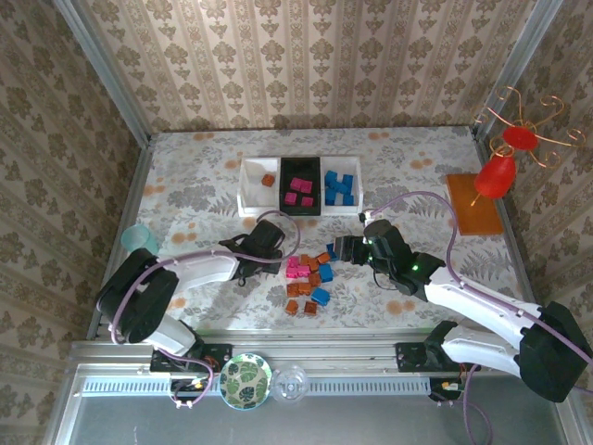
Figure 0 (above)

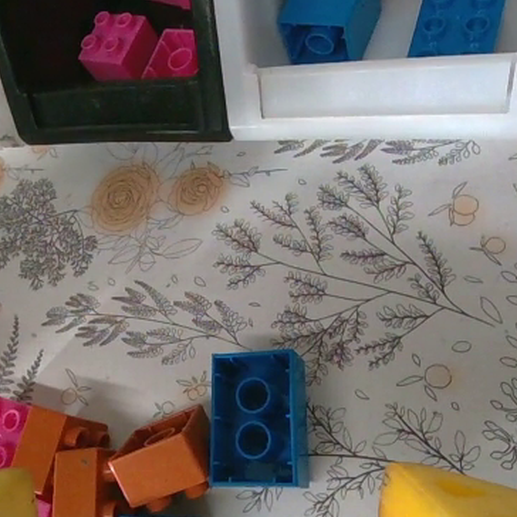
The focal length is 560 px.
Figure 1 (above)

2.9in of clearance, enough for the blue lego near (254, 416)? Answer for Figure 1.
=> Yes.
